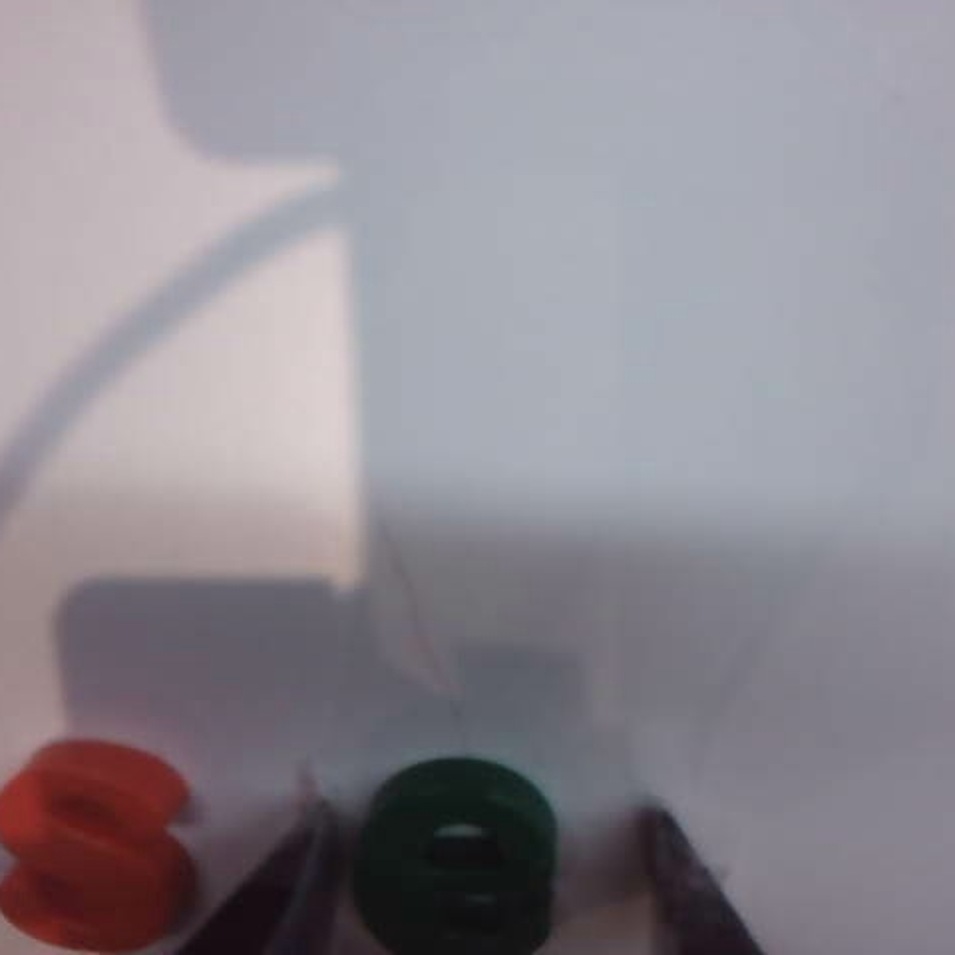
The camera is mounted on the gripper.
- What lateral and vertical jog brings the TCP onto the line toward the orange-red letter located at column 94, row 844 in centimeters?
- 4.2 cm to the left, 0.3 cm down
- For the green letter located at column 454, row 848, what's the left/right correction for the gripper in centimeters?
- 0.4 cm to the left
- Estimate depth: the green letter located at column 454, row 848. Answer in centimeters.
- ~9.9 cm
